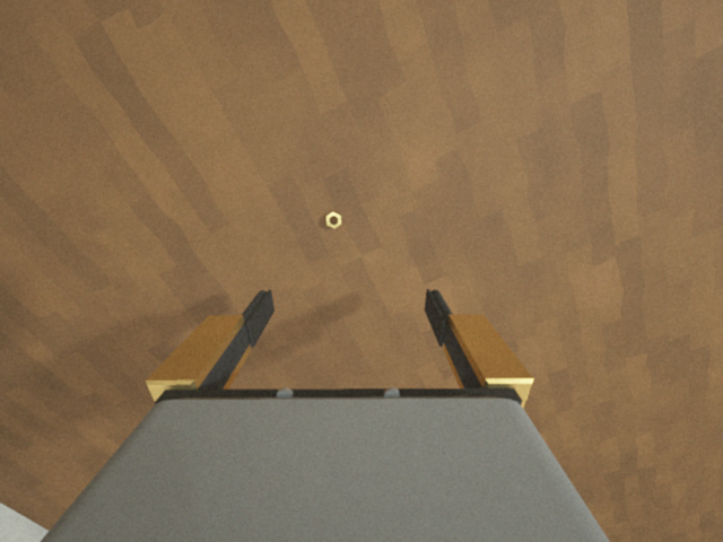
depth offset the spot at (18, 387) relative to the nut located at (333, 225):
4.9 centimetres
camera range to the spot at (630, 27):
14.5 centimetres
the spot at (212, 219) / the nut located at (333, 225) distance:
8.3 centimetres
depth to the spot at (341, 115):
15.7 centimetres
